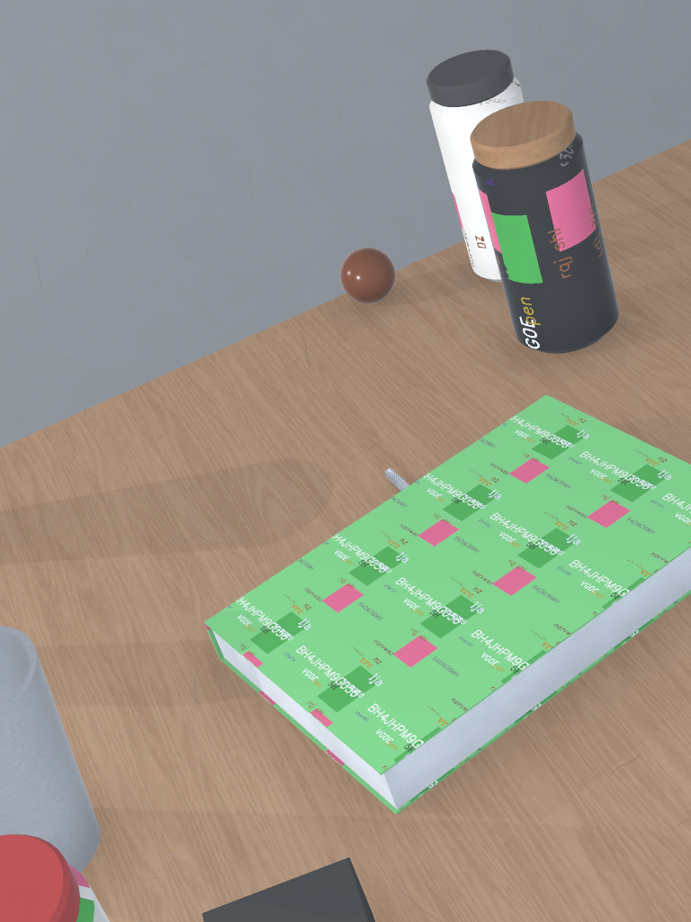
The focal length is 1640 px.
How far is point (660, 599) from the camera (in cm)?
82.7
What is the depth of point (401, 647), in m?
0.82
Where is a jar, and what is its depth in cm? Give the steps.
Location: (544, 226)
Endpoints: (515, 104), (576, 350)
Apparent size = sqrt((576 - 515)^2 + (350 - 104)^2) = 253 px
Actual size ≈ 15.8 cm
Distance from the camera = focal length * actual size / apparent size = 1640 * 15.8 / 253 = 102.4 cm
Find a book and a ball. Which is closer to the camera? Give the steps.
Book: pixel (468, 597), depth ≈ 83.9 cm
Ball: pixel (368, 275), depth ≈ 114.7 cm
Compare the depths: 83.9 < 114.7
Closer to the camera: book
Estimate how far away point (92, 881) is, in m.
0.79
